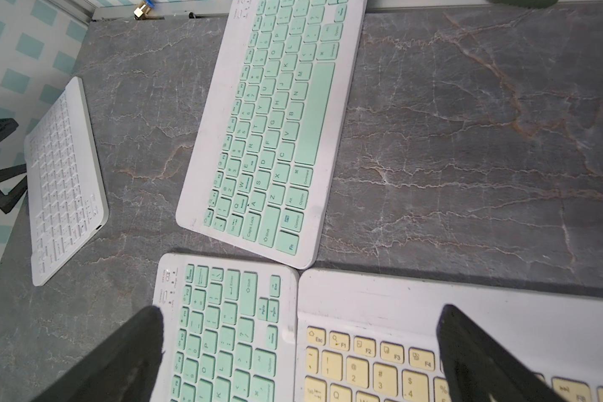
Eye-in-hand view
the yellow keypad near (x=364, y=345) along-axis offset from the gripper tips:
2 in
pre-approach gripper alignment for the yellow keypad near (x=364, y=345):
right: 2 in / down: 4 in
